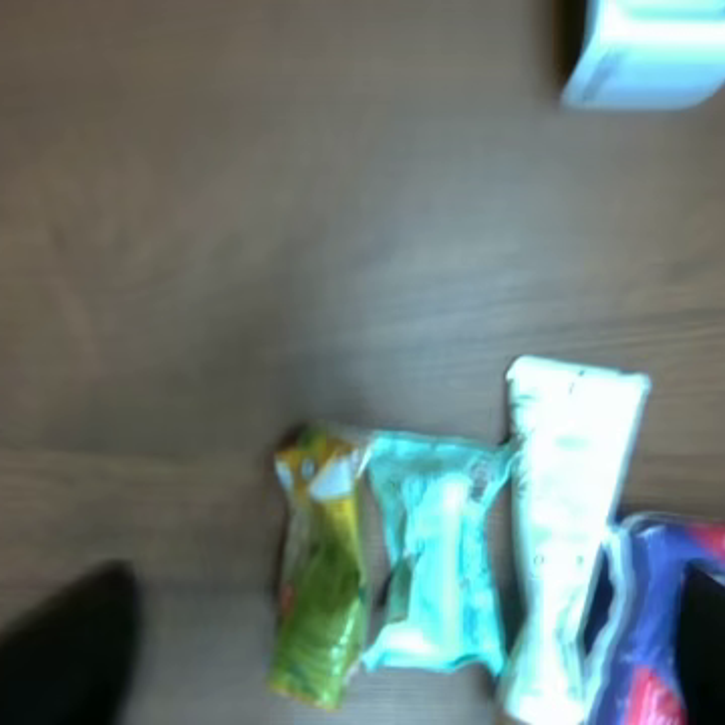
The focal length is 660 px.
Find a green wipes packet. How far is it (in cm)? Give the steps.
Location: (438, 476)
Edge pixels: (433, 670), (438, 440)
Apparent size = √((438 − 433)² + (670 − 440)²) = 230 px
Actual size ≈ 12.1 cm
Depth = focal length × actual size ÷ apparent size = 660 × 12.1 ÷ 230 = 34.7 cm
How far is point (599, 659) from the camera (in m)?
0.340
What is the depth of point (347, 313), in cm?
37.1
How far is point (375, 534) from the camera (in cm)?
36.6
